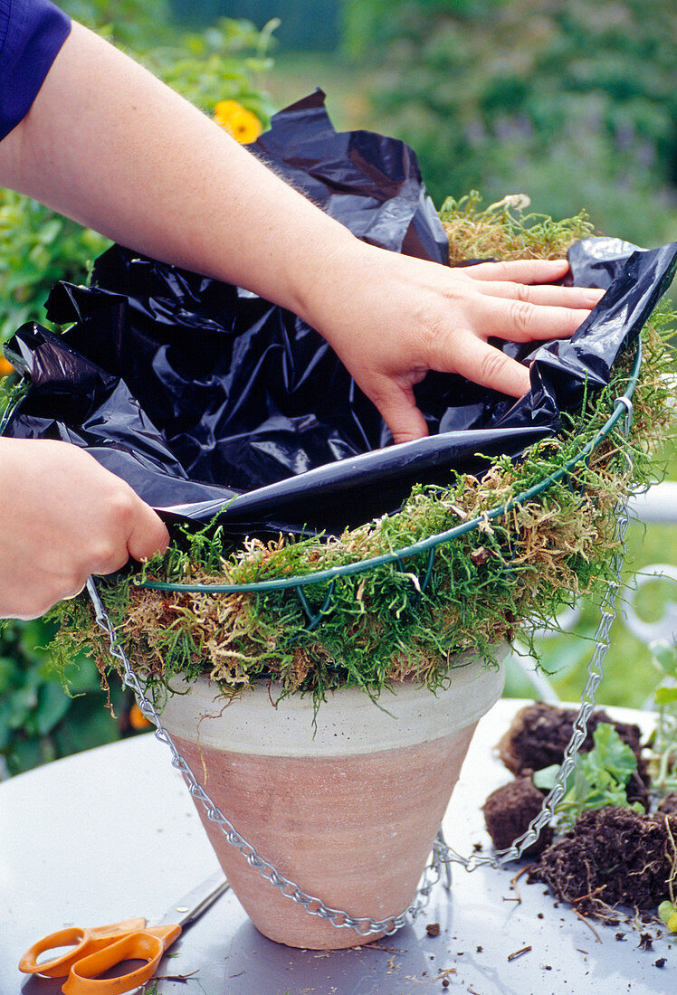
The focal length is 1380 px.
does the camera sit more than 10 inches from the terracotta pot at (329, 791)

Yes.

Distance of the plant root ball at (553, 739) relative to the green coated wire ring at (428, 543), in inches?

Approximately 13.8 inches.

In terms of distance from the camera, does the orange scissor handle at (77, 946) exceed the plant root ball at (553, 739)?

No.

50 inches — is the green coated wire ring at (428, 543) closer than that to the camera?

Yes.

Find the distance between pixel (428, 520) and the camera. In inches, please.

Approximately 27.4 inches.

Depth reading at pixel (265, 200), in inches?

Approximately 33.0 inches.

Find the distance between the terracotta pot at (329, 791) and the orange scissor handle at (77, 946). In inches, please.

Approximately 7.7 inches.

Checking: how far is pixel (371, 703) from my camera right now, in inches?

Approximately 29.0 inches.

